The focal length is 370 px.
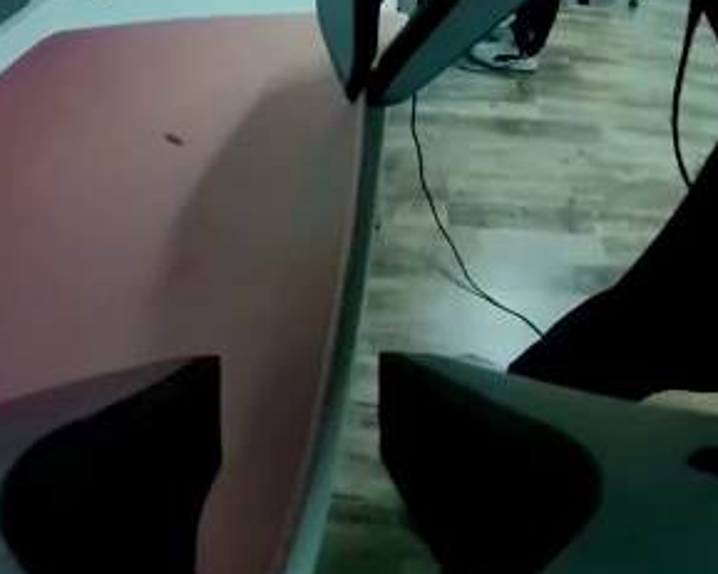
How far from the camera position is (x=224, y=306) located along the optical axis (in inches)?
5.85

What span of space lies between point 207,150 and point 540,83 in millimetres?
1628

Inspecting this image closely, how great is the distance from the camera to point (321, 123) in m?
0.19

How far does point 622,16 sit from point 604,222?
166.8 centimetres

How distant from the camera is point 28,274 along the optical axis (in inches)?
5.99

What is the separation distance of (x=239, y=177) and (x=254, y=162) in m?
0.01

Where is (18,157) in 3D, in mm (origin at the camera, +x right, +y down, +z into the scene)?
(-240, -76, 190)

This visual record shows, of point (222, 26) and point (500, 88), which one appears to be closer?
point (222, 26)

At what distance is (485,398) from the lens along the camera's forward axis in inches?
2.95

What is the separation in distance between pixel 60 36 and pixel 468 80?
146.8 centimetres

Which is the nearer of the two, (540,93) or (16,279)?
(16,279)

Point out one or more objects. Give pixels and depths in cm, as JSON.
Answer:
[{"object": "desk mat", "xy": [115, 200], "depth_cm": 17.3}]

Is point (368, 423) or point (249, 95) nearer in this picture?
point (249, 95)

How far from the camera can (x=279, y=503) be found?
126 mm

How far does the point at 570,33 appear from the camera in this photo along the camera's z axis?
154.3 cm

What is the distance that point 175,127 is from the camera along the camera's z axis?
19.6cm

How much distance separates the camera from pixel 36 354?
137 millimetres

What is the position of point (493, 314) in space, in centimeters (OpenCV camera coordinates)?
(34.1, 7.8, 98.4)
